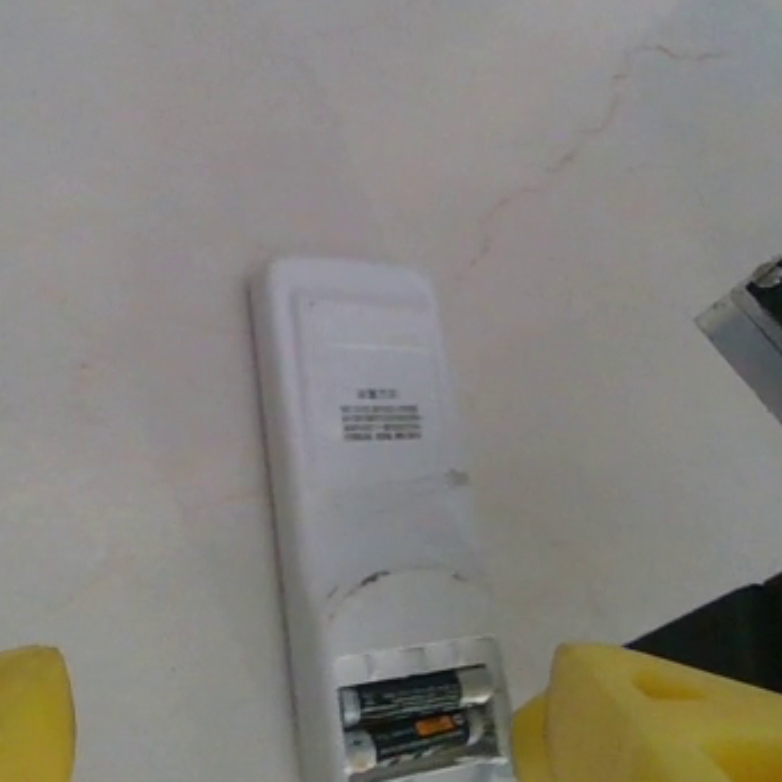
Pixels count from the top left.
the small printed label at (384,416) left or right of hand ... Right.
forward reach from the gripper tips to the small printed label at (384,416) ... 0.139m.
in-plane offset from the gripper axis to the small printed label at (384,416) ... Right by 0.021m; down by 0.046m.
